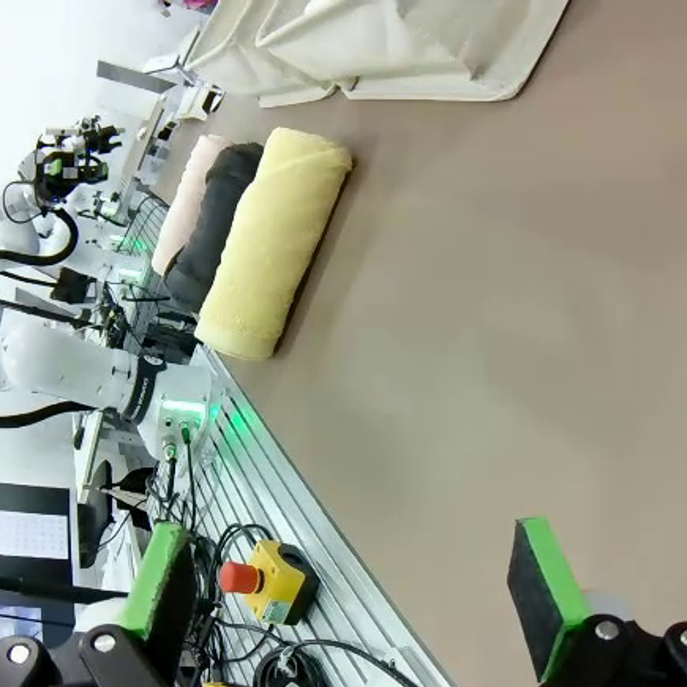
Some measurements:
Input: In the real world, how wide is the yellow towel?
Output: 78mm
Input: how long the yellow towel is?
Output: 208mm
